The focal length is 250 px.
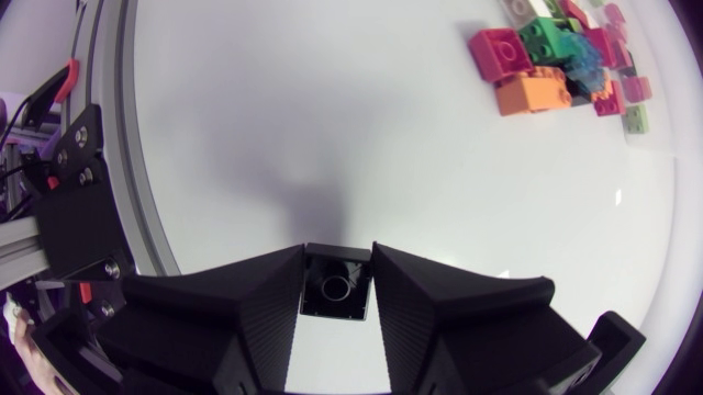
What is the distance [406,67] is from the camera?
0.448ft

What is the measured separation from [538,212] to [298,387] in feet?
0.782

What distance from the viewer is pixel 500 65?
120 millimetres

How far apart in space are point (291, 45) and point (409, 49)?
0.073m

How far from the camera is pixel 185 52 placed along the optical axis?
0.136 meters

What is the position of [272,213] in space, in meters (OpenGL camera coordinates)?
(-0.041, -0.017, -0.144)

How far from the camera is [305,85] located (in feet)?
0.453

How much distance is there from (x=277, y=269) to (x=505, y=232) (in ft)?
0.505

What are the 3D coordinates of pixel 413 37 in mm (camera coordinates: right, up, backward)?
(46, 94, -135)

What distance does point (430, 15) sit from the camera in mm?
133

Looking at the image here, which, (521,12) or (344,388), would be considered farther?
(344,388)

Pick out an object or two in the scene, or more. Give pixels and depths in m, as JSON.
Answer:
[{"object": "black duplo brick", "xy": [334, 286], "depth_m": 0.098}]

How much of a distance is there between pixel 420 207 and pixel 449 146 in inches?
1.64

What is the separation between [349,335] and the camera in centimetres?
15.1

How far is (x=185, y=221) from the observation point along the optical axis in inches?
5.72

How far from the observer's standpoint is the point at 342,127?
140 mm

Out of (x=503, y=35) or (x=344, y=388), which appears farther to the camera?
(x=344, y=388)
